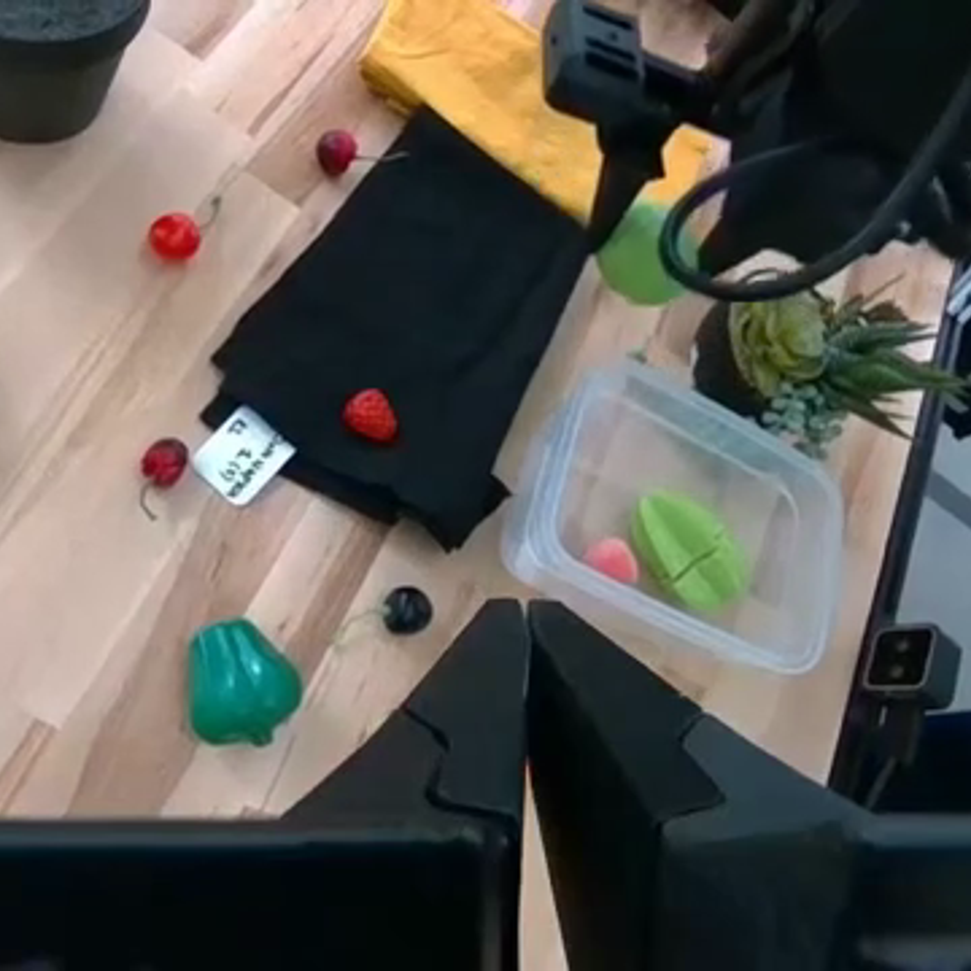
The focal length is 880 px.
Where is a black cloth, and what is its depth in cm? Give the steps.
Location: (414, 306)
Edges: (303, 255), (513, 415)
Apparent size = √((513 − 303)² + (415 − 255)²) = 264 px
Actual size ≈ 14.7 cm
Depth = focal length × actual size ÷ apparent size = 880 × 14.7 ÷ 264 = 49.0 cm
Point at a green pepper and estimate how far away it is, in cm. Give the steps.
Location: (246, 683)
Edges: (245, 619), (245, 740)
Apparent size = 740 − 619 = 121 px
Actual size ≈ 5.3 cm
Depth = focal length × actual size ÷ apparent size = 880 × 5.3 ÷ 121 = 38.5 cm
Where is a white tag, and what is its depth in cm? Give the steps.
Location: (246, 454)
Edges: (213, 484), (270, 427)
Apparent size = √((270 − 213)² + (484 − 427)²) = 81 px
Actual size ≈ 4.1 cm
Depth = focal length × actual size ÷ apparent size = 880 × 4.1 ÷ 81 = 44.5 cm
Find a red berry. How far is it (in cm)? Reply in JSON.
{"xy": [173, 233], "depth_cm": 44.0}
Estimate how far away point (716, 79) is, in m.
0.350
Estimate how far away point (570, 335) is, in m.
0.549
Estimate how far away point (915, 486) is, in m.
0.643
